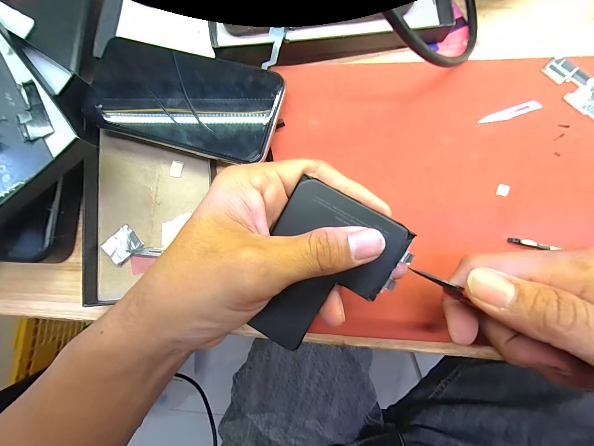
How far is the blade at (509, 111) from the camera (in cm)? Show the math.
Opposite edges: (478, 123), (539, 102)
Actual size ≈ 4.4 cm
Size in the image = √((539 − 478)² + (123 − 102)²) = 65 px
Focal length ≈ 260 px
Distance = focal length × actual size ÷ size in the image = 260 × 4.4 ÷ 65 = 17.6 cm
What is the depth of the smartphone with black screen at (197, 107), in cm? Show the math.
Opposite edges: (94, 77), (276, 123)
Actual size ≈ 13.2 cm
Size in the image = √((276 − 94)² + (123 − 77)²) = 188 px
Distance = focal length × actual size ÷ size in the image = 260 × 13.2 ÷ 188 = 18.3 cm
